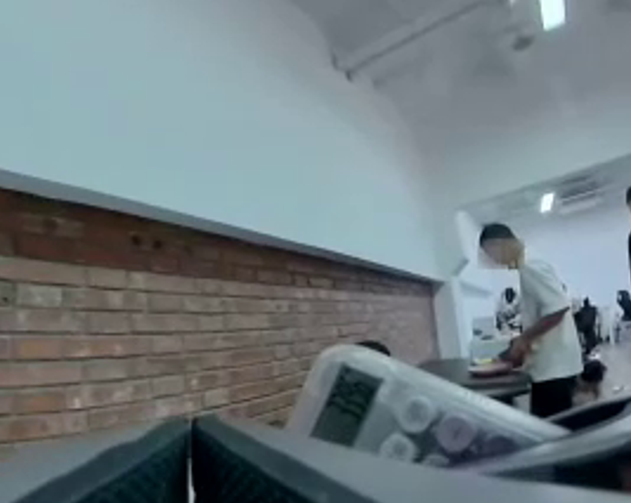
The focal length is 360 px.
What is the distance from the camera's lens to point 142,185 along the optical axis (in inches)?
29.62

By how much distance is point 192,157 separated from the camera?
36.24 inches

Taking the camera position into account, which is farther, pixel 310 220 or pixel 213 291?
pixel 310 220

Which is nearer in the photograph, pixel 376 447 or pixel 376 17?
pixel 376 447

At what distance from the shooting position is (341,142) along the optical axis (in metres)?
1.919

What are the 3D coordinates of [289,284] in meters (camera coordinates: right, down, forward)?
(-0.099, 0.131, 1.426)

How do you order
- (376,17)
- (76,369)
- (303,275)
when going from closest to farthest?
(76,369) < (303,275) < (376,17)

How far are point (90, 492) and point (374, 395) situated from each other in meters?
0.141

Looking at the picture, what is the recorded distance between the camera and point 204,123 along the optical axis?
995 millimetres

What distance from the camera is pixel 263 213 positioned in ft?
3.776

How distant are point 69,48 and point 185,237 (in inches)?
24.01

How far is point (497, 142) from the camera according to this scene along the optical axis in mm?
3390

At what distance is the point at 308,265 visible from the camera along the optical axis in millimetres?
1586

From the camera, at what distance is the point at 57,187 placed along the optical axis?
58.3 centimetres

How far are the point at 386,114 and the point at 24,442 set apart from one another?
3.183 m

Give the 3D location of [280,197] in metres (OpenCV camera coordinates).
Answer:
(-0.119, -0.192, 1.263)

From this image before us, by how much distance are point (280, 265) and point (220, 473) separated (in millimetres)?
1321

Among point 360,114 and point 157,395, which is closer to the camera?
point 157,395

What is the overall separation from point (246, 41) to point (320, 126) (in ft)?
1.794

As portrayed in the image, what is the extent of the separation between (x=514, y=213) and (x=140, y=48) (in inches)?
157.55

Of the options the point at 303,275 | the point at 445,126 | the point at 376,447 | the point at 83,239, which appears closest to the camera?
the point at 376,447

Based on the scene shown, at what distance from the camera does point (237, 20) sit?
1337 millimetres

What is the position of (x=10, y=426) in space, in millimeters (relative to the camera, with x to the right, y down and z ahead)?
(-566, 363, 484)
